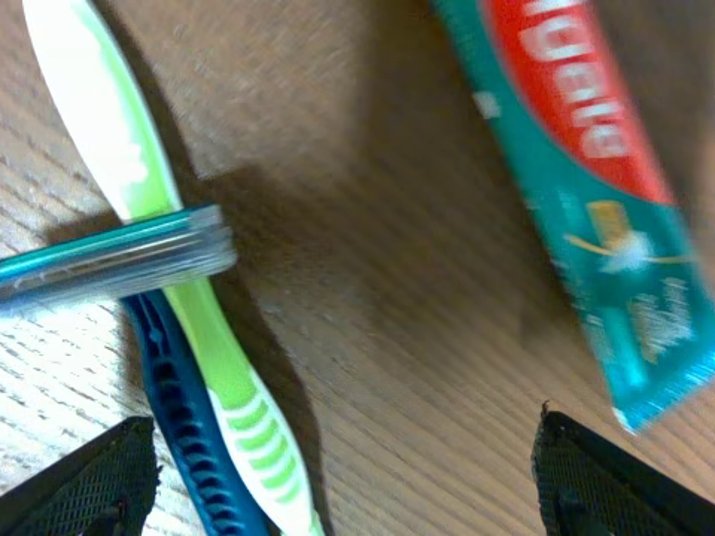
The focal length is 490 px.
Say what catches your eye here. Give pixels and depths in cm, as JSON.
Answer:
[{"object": "teal-and-red toothpaste tube", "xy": [593, 194], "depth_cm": 9.5}, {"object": "green-and-white toothbrush", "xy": [207, 331], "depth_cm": 9.2}, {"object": "blue razor", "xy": [102, 265], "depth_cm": 8.5}]

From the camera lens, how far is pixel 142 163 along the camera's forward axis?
0.09 meters

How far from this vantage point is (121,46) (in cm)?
8.7

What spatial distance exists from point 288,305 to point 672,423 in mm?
109

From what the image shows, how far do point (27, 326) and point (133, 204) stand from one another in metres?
0.04

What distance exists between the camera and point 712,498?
14.2cm

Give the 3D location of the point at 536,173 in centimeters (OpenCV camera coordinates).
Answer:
(3.5, -1.8, 9.5)

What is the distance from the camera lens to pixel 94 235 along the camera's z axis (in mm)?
89

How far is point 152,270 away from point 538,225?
0.272 ft

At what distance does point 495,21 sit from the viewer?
8.2 centimetres

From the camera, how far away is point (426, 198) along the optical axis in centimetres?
10.6

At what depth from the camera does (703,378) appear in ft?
0.40

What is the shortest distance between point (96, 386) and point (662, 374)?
13.0 cm

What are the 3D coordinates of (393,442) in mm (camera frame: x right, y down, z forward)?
(9, 42, 118)

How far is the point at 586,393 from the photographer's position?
125mm

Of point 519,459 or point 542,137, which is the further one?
point 519,459

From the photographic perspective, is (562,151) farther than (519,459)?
No
